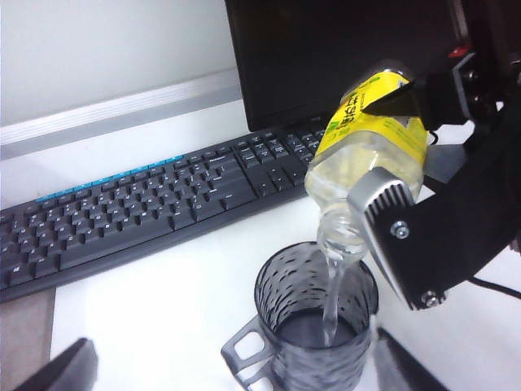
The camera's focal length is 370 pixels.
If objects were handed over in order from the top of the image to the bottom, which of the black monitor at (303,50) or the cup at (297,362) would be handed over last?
The cup.
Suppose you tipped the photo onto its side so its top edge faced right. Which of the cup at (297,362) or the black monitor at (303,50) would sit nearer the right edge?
The black monitor.
